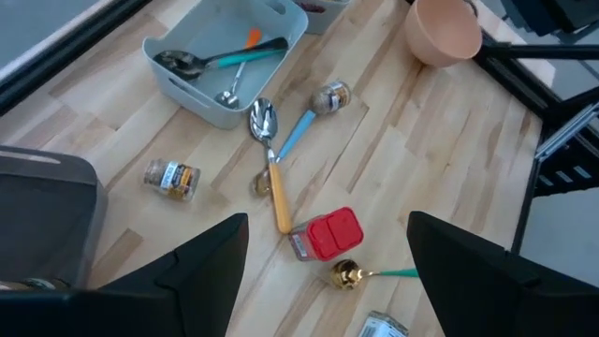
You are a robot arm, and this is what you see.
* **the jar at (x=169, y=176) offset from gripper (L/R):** 16.2 cm to the left
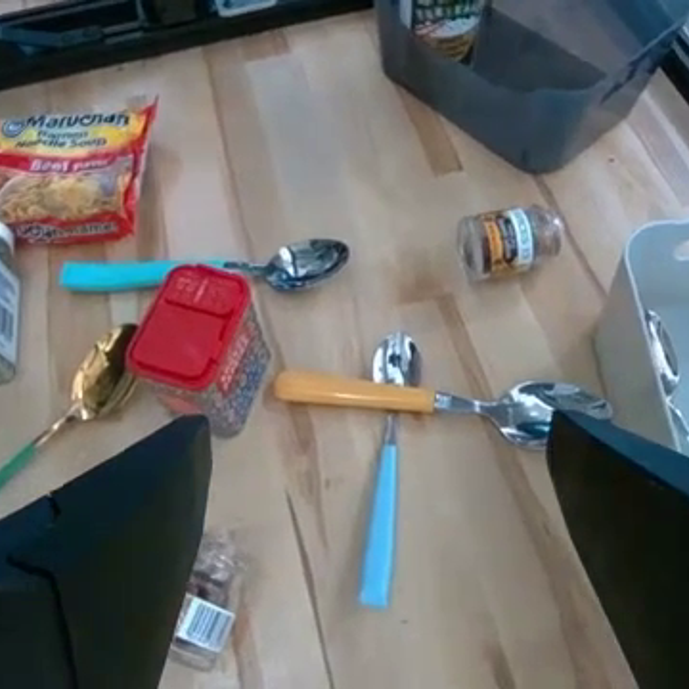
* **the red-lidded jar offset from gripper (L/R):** 7.9 cm to the left
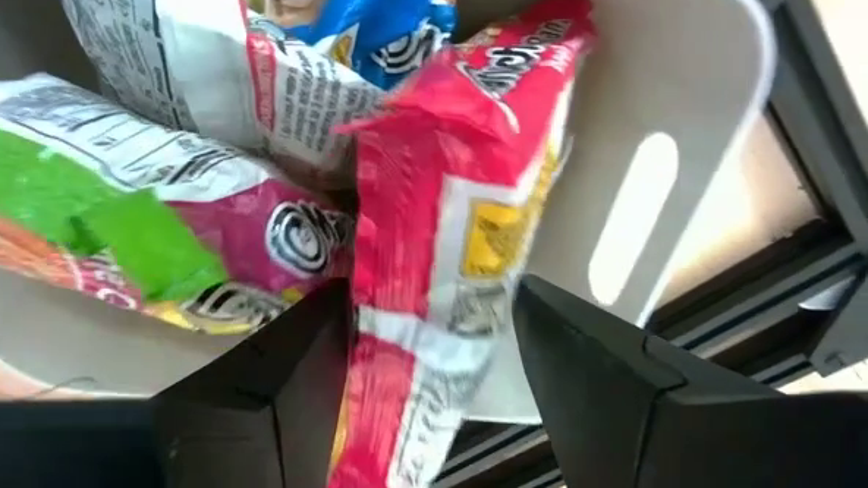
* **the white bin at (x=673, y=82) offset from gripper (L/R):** 5.6 cm to the right
